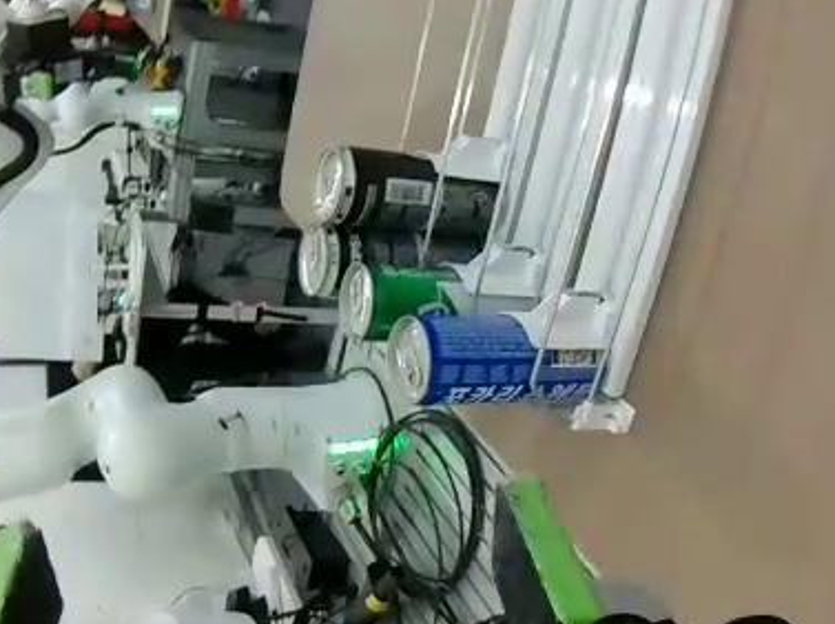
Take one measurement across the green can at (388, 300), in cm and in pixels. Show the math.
Actual span ≈ 7.4 cm
Edge pixels: (339, 300), (448, 300)
Apparent span = 448 - 339 = 109 px
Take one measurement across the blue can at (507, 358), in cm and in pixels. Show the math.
Actual span ≈ 13.0 cm
Edge pixels: (388, 361), (599, 357)
Apparent span = sqrt((599 - 388)^2 + (361 - 357)^2) = 211 px
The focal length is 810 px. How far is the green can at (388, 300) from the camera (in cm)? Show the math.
Distance from the camera = focal length * actual span / apparent span = 810 * 7.4 / 109 = 55.0 cm
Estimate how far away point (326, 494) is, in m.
1.066
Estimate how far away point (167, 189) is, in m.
2.791
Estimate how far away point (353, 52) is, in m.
0.899
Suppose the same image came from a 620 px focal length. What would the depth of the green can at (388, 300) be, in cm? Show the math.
Distance from the camera = focal length * actual span / apparent span = 620 * 7.4 / 109 = 42.1 cm
